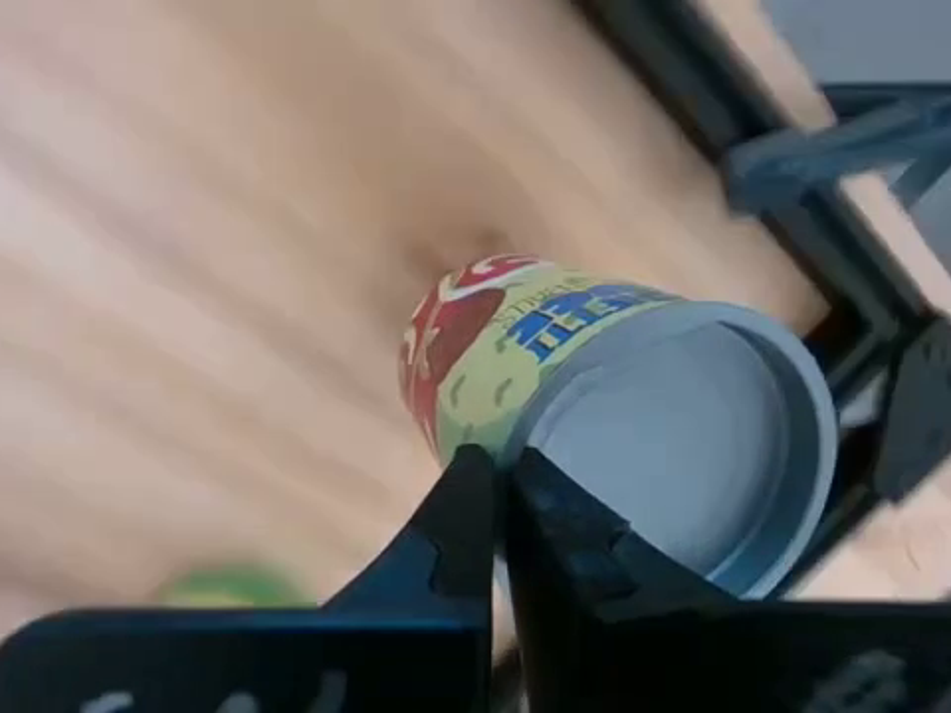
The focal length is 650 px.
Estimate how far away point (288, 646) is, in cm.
3.5
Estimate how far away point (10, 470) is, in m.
0.21
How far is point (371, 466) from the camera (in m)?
0.23
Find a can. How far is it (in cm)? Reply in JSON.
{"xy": [662, 387], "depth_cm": 12.7}
